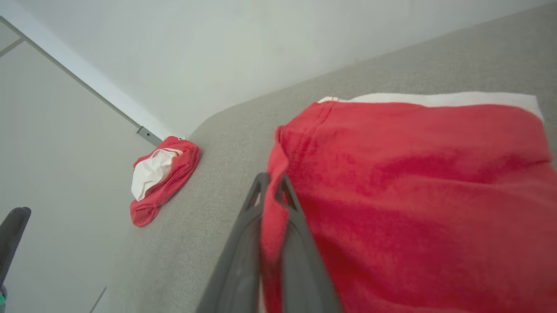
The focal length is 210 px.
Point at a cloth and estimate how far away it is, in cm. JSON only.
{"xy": [163, 170], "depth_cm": 40.0}
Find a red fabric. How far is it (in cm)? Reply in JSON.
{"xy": [144, 209], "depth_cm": 40.2}
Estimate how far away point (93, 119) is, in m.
0.89
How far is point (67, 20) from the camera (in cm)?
71.7
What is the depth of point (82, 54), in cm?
83.7
